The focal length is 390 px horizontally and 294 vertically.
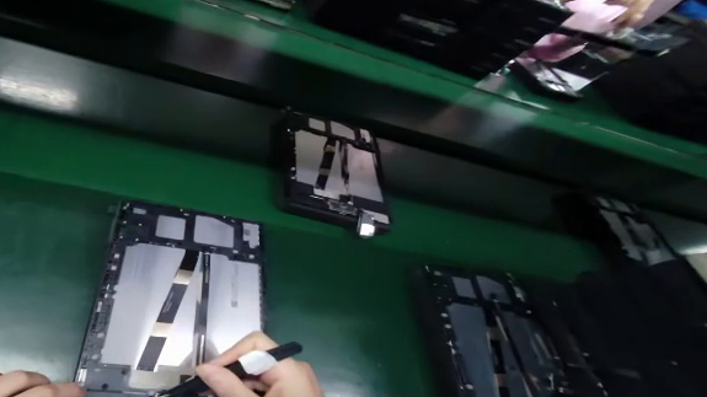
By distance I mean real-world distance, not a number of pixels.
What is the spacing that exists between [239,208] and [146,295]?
0.185m

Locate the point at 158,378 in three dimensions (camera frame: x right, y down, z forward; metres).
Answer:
(-0.136, 0.179, 0.251)

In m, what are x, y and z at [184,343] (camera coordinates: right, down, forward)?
(-0.127, 0.155, 0.282)

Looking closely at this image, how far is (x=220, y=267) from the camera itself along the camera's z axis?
0.350 meters

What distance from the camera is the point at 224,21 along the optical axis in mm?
804

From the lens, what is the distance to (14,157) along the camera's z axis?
32.8 cm

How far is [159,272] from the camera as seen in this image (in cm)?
30.6

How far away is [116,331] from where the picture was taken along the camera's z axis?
9.90 inches

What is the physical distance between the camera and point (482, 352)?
481mm

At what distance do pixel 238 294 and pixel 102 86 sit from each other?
42.2cm

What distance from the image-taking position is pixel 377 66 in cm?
99.4

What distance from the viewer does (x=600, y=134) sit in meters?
1.428

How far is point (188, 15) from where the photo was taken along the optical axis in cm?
75.5

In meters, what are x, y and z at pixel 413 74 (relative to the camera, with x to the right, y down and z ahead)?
(0.116, -0.369, 1.057)
